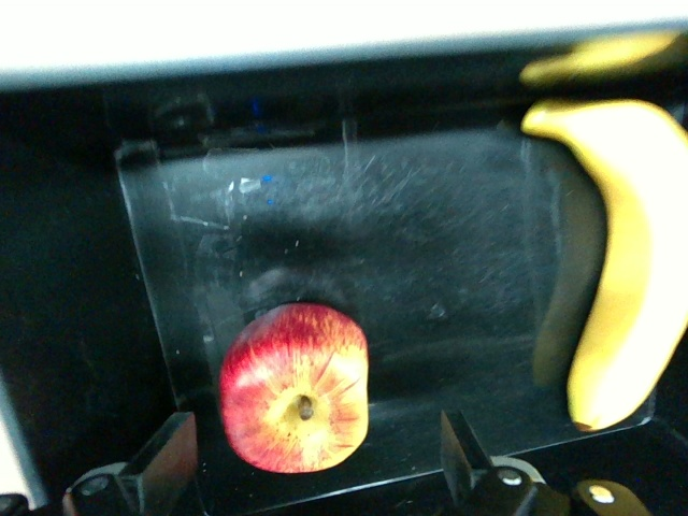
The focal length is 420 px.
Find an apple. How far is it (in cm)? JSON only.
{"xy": [295, 368], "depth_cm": 16.4}
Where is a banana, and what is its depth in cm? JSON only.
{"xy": [631, 147], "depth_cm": 20.7}
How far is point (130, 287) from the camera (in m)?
0.19
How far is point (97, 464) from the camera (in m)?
0.15
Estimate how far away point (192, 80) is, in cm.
10.9
